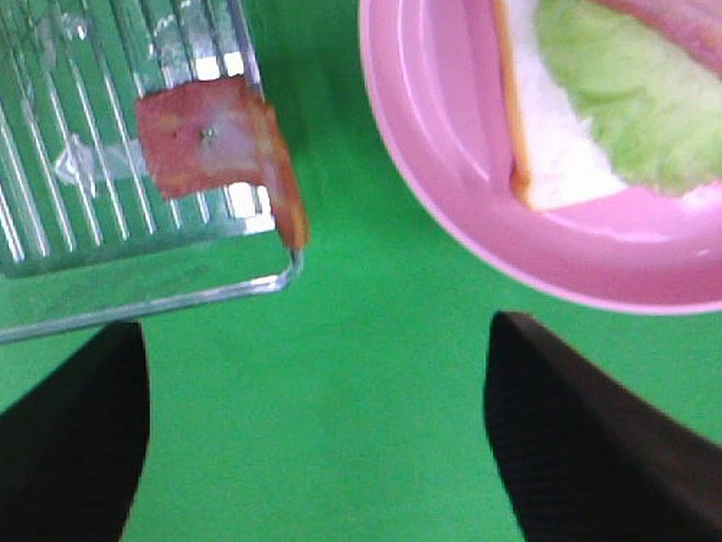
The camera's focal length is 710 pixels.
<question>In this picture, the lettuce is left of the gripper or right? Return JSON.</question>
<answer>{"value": "right"}</answer>
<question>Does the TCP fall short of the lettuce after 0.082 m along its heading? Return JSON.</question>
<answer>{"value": true}</answer>
